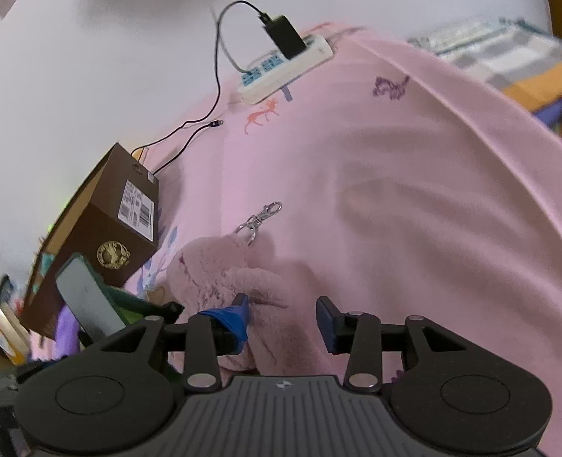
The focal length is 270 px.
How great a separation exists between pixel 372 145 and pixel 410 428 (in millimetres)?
221

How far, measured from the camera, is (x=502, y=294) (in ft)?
0.359

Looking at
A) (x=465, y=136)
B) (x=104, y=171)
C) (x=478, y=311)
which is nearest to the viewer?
(x=478, y=311)

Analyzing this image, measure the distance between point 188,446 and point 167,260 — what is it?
28.9cm

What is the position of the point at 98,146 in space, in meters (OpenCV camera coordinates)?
(-0.487, -0.219, 0.594)

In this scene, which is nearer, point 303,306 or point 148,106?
point 303,306

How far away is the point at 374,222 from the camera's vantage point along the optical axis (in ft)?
0.597

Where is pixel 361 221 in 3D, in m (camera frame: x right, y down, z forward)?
(0.057, -0.005, 0.189)

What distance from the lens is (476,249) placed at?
5.14 inches

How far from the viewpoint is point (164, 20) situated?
1.393 ft

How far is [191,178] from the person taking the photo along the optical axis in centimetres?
38.0

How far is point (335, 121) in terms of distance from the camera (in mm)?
269

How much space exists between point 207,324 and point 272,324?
0.240 feet

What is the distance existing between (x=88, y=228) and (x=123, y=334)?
0.262 m

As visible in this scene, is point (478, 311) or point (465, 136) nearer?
point (478, 311)

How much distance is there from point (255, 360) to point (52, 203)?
2.981 ft

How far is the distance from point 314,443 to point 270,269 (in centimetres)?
17.3

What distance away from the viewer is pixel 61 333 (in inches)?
10.32

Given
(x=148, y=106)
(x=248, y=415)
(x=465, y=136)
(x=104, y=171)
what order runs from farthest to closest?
1. (x=148, y=106)
2. (x=104, y=171)
3. (x=465, y=136)
4. (x=248, y=415)

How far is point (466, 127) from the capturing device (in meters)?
0.173

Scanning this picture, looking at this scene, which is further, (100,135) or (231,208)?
(100,135)

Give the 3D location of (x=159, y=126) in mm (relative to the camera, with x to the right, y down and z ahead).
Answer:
(-303, -255, 610)

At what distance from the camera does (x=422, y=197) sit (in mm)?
170
